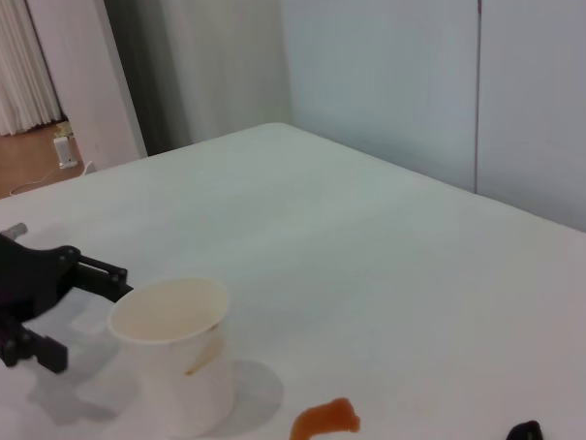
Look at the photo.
### What depth does the camera see the spot at pixel (x=385, y=404) at (cm)? No need to be exact. Digits only.
39

### Depth-wise, the spot at pixel (x=440, y=376) or the spot at pixel (x=206, y=98): which comes first?
spot at pixel (x=440, y=376)

### From where this photo was taken, how far away is the spot at pixel (x=548, y=349) (cm)? No need to be exact. Digits only.
42

### The spot at pixel (x=298, y=213) vs the spot at pixel (x=493, y=284), which is nearer the lens?
spot at pixel (x=493, y=284)

### Find the distance between the spot at pixel (x=96, y=74) and the camera. (Unit: cm) No need to be exact. Digits only.
187

### Quick check: how far is the spot at pixel (x=206, y=98) from the spot at pixel (x=548, y=349) (cm)? No need to be exact. Digits only.
130

